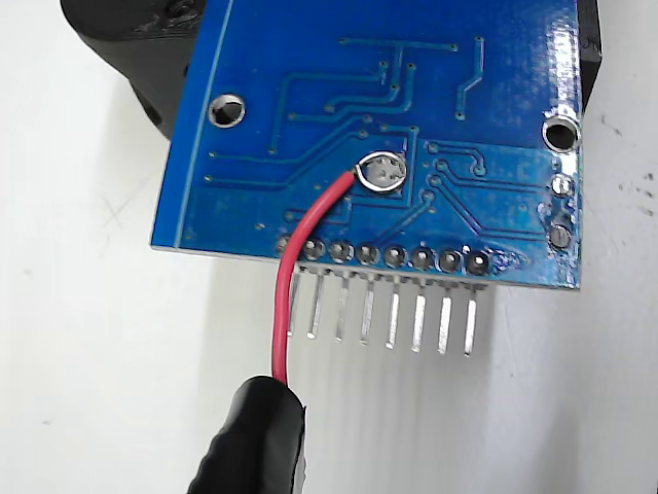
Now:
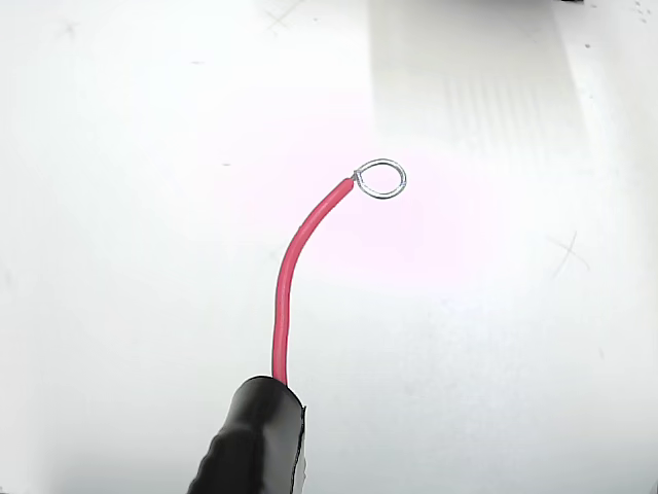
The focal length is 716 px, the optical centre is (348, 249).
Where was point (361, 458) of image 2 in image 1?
out of view
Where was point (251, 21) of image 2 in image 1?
[86, 212]
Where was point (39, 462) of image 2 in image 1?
out of view
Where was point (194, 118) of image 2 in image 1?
[19, 357]
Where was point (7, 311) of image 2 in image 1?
out of view
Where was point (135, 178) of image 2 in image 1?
out of view
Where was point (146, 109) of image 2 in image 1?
out of view
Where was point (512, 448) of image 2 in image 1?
out of view
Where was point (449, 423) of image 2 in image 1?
out of view
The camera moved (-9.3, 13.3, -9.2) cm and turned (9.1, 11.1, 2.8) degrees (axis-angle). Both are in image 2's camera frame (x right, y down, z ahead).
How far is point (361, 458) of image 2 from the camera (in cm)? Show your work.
In image 1: out of view, so can't triangulate
Estimated depth ≈ 22.6 cm
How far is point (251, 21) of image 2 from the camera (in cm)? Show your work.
In image 1: (86, 212)
Lens distortion: too large to triangulate
Estimated depth ≈ 30.7 cm
